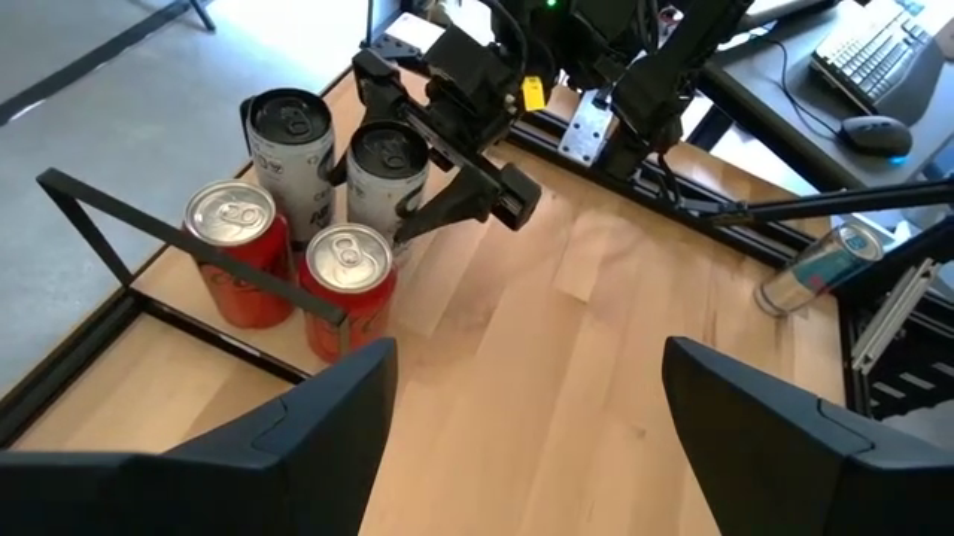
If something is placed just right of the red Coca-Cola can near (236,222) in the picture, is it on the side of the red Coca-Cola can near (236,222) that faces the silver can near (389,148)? Yes.
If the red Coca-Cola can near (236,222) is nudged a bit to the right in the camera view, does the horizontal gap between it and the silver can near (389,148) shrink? Yes.
